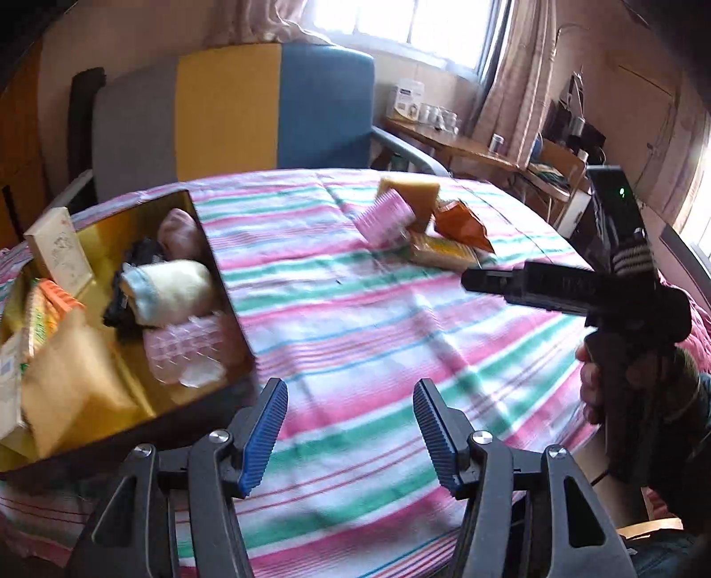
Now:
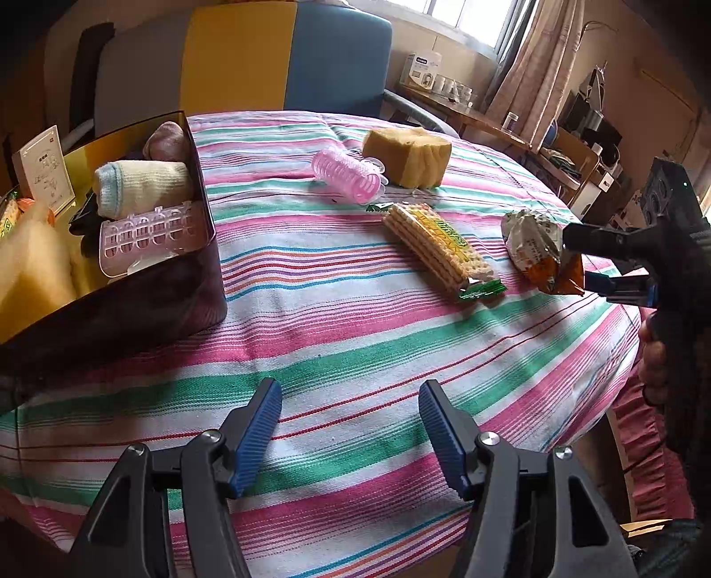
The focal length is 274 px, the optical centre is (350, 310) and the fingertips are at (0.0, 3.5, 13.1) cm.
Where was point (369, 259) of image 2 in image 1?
[374, 341]
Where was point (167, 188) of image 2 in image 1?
[196, 297]
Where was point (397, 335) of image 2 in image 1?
[401, 407]
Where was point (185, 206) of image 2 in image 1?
[217, 316]
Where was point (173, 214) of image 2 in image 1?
[208, 325]
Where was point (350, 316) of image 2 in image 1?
[362, 395]
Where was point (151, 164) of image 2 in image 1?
[176, 270]
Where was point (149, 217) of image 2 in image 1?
[188, 328]
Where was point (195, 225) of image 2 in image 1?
[231, 337]
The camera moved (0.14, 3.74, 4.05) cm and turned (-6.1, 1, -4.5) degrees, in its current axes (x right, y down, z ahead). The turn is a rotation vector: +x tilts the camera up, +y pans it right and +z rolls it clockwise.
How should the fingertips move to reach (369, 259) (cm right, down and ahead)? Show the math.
Same point in image 1: (374, 341)
Lens distortion: small
Without the rotation = (374, 341) rotated by (6.1, -1, 4.5) degrees = (368, 313)
Disparity in y = 313 - 259 = 54 px
Pixels from centre = 313 - 310 = 3 px
Depth = (focal length * move down - pixels from centre * move ahead) / disparity = (274 * 3.74 - 3 * 4.05) / 54 = (1024.76 - 12.15) / 54 = 1012.61 / 54 = 18.8 cm
Right of the camera = (x - centre x) * depth / focal length = (369 - 350) * 18.8 / 274 = 1.3 cm
Down from the camera = (y - centre y) * depth / focal length = (259 - 310) * 18.8 / 274 = -3.5 cm
Offset = (right, down, depth) - fingertips = (1.3, -3.5, 18.8) - (0.0, 3.5, 13.1) = (1.3, -7.0, 5.7) cm
Between the fingers? no
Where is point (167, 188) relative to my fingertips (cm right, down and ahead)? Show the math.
Same point in image 1: (196, 297)
Lens distortion: too large to triangulate
Depth by eye ≈ 12.3 cm
Right of the camera ≈ -10.8 cm
Down from the camera ≈ -7.2 cm
Offset = (right, down, depth) - fingertips = (-10.8, -7.2, 12.3) - (0.0, 3.5, 13.1) = (-10.8, -10.7, -0.8) cm
Between the fingers? no
